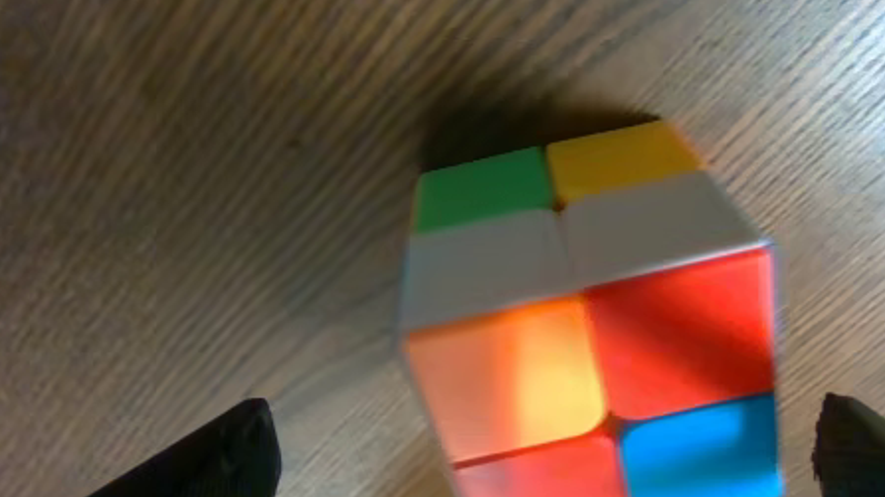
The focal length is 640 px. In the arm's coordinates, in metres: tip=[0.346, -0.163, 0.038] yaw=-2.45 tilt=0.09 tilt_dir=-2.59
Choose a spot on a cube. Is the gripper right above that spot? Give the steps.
Cube: pixel (590, 307)
Going straight down, the gripper lands at: (529, 435)
Gap right in the picture ≈ 0.008 m
Gap up in the picture ≈ 0.023 m
Picture right, in the arm's axes = (cos(yaw), sin(yaw)) = (cos(-2.45), sin(-2.45)) = (-0.770, -0.638)
Picture up, in the arm's axes = (-sin(yaw), cos(yaw)) = (0.638, -0.770)
Move = gap right × picture right + gap up × picture up = 0.008 × (-0.770, -0.638) + 0.023 × (0.638, -0.770) = (0.009, -0.023) m
New position = tip + move = (0.346, -0.163) + (0.009, -0.023) = (0.355, -0.186) m
Distance to move = √(0.009² + (-0.023)²) = 0.025 m
Lined up (within 0.02 m)? 0.025 ≥ 0.02, so no
